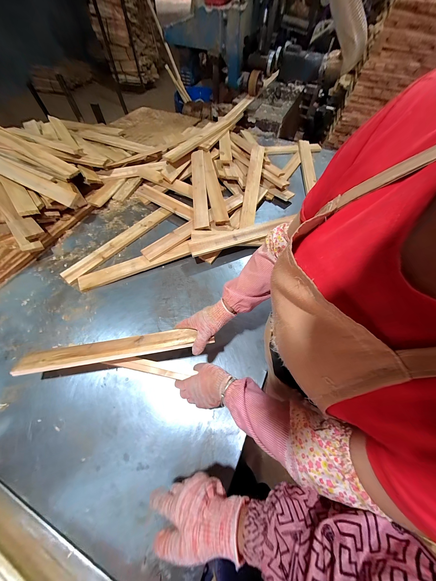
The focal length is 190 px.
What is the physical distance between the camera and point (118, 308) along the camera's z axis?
62.7cm

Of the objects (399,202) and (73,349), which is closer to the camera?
(399,202)

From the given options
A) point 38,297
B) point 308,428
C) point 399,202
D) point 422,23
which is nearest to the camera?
point 399,202

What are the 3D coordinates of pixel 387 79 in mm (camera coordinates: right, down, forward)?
(937, -1170, 1032)

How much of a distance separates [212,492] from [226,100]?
5.243 feet

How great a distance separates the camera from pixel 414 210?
0.509 feet

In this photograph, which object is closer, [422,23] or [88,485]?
[88,485]

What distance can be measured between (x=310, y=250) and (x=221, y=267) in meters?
0.50

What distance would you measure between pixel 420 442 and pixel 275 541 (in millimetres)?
216

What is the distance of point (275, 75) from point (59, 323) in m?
1.69

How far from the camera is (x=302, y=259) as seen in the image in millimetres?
230

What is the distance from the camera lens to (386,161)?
17.7cm

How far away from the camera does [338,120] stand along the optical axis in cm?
128.6

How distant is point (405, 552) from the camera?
0.559 ft

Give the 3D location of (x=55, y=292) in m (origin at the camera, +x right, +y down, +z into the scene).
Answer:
(-0.556, 0.008, 0.637)

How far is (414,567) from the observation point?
0.16m

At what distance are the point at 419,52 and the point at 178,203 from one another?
1447 mm

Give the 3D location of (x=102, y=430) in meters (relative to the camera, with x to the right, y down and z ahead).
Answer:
(-0.285, 0.346, 0.461)

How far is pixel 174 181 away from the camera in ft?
2.73

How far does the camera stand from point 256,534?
0.24 metres

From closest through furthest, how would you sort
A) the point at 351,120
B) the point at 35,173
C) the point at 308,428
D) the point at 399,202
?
the point at 399,202, the point at 308,428, the point at 35,173, the point at 351,120

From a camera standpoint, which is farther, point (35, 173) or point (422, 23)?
point (422, 23)

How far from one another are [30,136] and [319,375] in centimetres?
144.5
